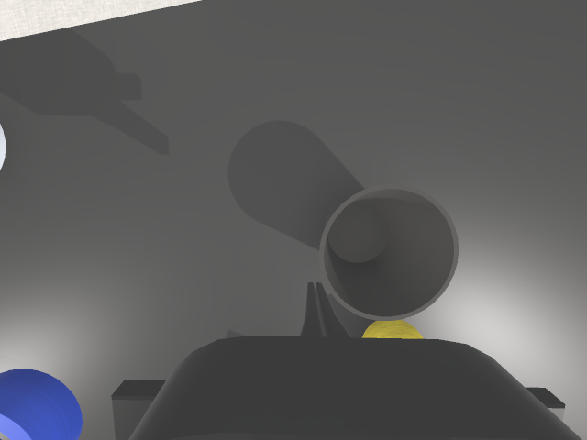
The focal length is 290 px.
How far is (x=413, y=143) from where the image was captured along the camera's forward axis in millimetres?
258

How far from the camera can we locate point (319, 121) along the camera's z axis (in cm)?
25.4

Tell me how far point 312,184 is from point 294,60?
10.7cm

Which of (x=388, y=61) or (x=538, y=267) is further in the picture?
(x=538, y=267)

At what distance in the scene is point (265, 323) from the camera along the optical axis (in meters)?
0.28

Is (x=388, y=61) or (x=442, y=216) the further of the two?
(x=388, y=61)

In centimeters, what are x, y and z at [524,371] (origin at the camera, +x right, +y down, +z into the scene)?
(23.1, 15.2, 28.8)

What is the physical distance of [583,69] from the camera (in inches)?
9.91

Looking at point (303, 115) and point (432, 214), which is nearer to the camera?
point (432, 214)

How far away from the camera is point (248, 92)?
249mm

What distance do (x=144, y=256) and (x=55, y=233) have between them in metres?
0.08

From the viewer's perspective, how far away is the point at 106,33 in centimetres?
24.1

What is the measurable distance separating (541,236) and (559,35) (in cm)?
17.6

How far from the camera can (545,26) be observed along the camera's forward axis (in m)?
0.25

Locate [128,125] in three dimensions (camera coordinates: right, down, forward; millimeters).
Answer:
(-144, -83, 251)

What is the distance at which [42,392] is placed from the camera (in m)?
0.26

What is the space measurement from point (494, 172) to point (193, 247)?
284mm
